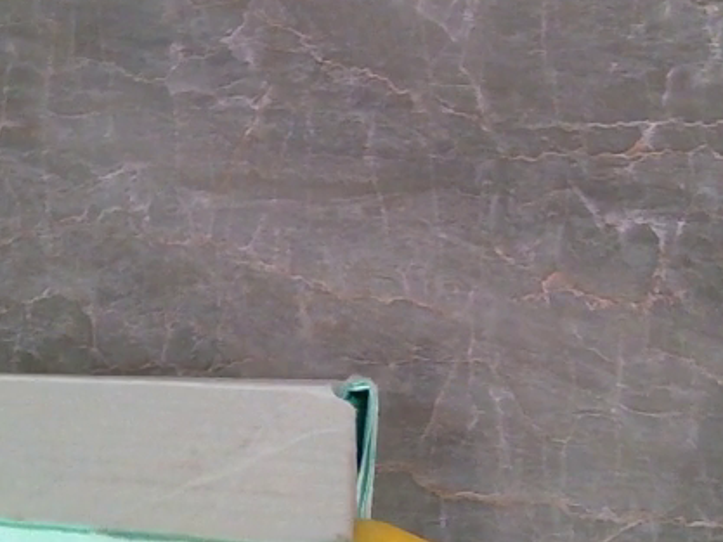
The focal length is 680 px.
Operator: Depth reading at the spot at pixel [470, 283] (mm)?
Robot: 212 mm from the camera.
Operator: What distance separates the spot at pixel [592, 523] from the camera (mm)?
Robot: 200 mm, roughly.
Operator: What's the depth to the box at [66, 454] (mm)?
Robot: Maybe 84 mm.
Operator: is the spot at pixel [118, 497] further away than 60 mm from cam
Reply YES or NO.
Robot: YES
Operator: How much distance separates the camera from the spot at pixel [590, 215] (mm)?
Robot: 214 mm.
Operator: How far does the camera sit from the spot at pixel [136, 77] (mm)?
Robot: That's 227 mm.
